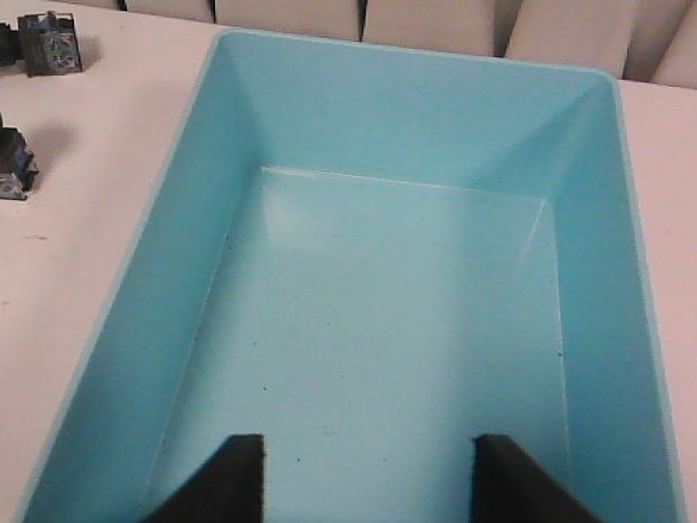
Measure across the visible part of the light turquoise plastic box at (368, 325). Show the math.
Physical size ≈ 23.2 cm
Edges: (112, 300), (657, 354)
Size in the image = √((657 − 112)² + (354 − 300)²) = 548 px
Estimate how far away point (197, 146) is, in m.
0.378
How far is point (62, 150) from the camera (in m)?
0.489
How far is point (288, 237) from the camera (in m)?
0.446
